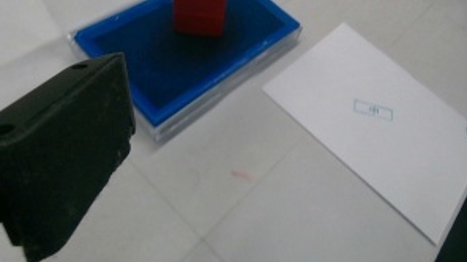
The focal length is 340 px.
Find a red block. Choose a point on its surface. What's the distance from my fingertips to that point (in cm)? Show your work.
Where the fingertips would meet: at (292, 83), depth ≈ 10.8 cm
Red block: at (199, 3), depth ≈ 21.4 cm
Forward = object depth - fingertip depth = 21.4 - 10.8 = 10.6 cm
Right of the fingertips ≈ -5.4 cm
Down from the fingertips ≈ -5.4 cm
Total distance = √(forward² + right² + down²) = √(10.6² + (-5.4)² + (-5.4)²) = 13.1 cm
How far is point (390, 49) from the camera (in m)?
0.294
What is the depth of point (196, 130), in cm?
21.4
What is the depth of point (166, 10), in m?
0.241
